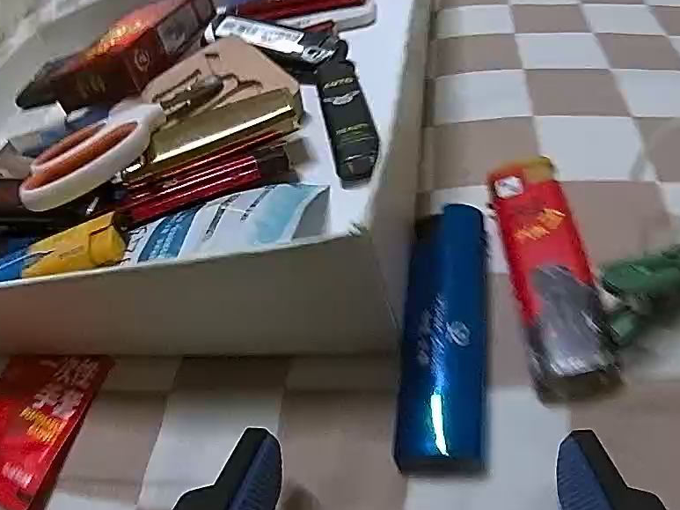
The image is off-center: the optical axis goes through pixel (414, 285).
### Output the position of the glossy blue cylindrical tube relative to the camera: x, y, z in inches, axes x forward, y right, z up.
(5.6, 0.3, -0.1)

### Tell me the coordinates of the red packet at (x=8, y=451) in the camera's frame of reference, where the axes are x forward, y right, z up, in inches.
(5.5, -5.5, -2.0)

